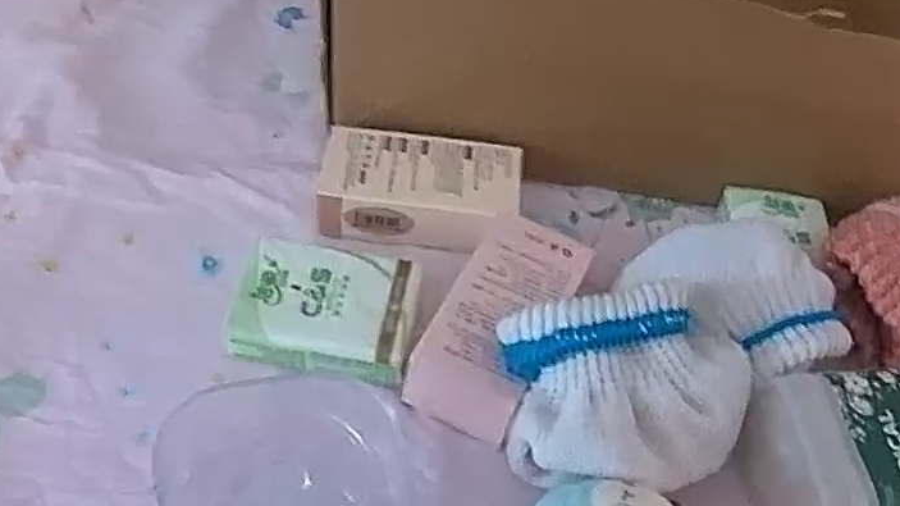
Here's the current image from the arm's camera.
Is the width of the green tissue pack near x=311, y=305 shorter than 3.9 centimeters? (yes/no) No.
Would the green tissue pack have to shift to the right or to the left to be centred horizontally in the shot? Right.
